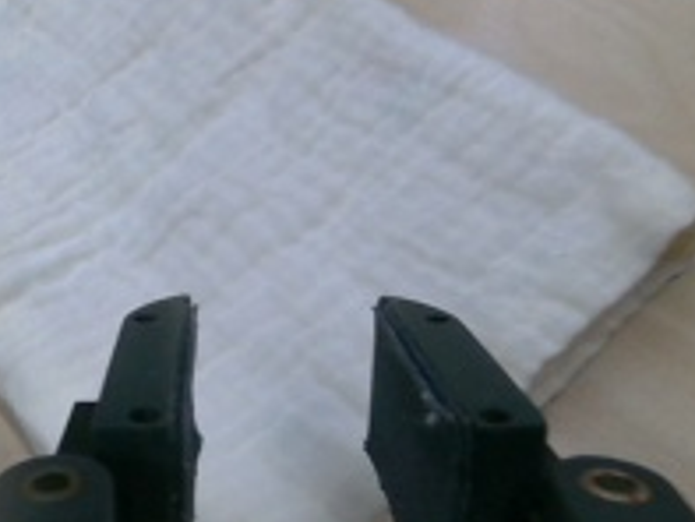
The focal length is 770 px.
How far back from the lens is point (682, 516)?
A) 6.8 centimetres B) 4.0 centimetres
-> A) 6.8 centimetres
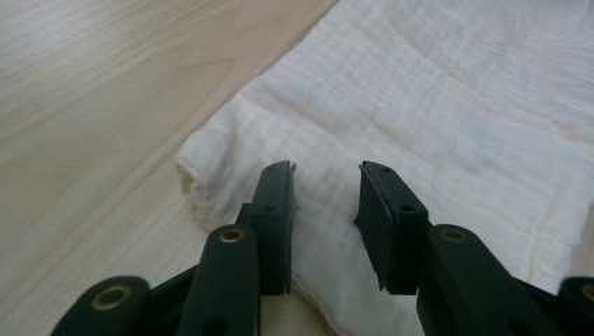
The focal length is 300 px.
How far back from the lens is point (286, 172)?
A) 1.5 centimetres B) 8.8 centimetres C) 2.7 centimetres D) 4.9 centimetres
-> B) 8.8 centimetres
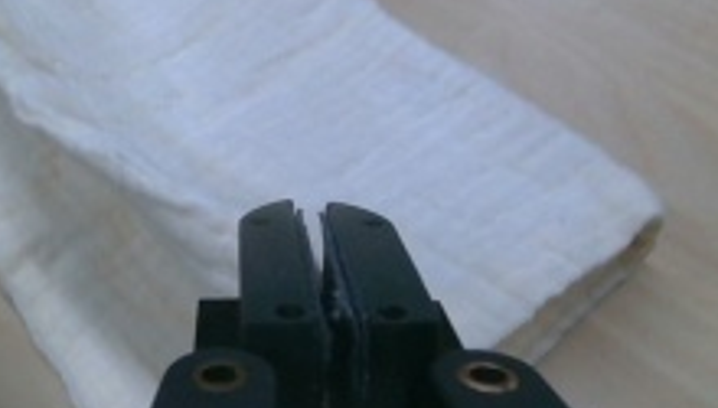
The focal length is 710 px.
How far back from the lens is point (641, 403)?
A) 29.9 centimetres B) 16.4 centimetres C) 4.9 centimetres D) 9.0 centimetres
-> B) 16.4 centimetres
